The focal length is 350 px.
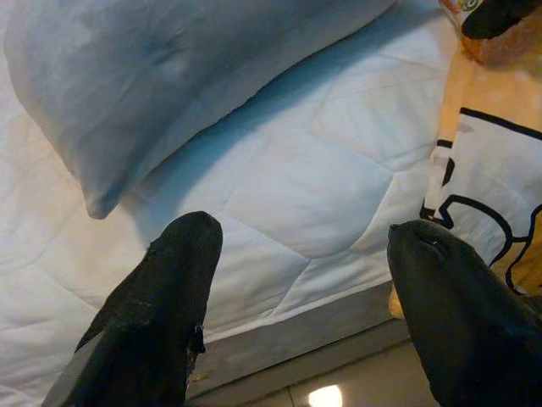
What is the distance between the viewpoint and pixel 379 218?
0.301 meters

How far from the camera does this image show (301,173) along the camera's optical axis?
0.305 metres

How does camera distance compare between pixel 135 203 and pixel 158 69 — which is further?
pixel 135 203

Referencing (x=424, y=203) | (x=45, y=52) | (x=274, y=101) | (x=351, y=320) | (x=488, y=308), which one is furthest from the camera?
(x=351, y=320)

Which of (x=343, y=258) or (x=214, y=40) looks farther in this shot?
(x=343, y=258)

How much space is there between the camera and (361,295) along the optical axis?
0.343 metres

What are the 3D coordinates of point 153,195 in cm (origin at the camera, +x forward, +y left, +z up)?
(32.1, 11.2, 0.7)

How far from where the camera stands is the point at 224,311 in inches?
12.41

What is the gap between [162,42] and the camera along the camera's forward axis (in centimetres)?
22.7

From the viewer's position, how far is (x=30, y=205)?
332 millimetres

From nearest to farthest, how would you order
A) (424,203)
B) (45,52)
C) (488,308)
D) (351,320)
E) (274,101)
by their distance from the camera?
1. (488,308)
2. (45,52)
3. (424,203)
4. (274,101)
5. (351,320)

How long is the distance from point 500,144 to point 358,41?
0.171 metres

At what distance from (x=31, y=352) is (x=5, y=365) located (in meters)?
0.026

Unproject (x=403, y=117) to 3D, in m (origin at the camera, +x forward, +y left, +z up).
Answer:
(0.307, -0.116, 0.076)

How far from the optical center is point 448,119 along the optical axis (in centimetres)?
29.4

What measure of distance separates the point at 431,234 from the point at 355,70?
289 mm

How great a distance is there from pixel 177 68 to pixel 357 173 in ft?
0.548

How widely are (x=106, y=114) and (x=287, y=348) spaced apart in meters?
0.344

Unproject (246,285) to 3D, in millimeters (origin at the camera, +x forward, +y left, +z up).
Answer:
(307, 25, -73)

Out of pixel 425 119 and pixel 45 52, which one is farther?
pixel 425 119

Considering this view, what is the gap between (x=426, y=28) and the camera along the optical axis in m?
0.342

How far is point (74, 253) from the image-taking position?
12.08 inches

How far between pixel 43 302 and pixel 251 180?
0.210m
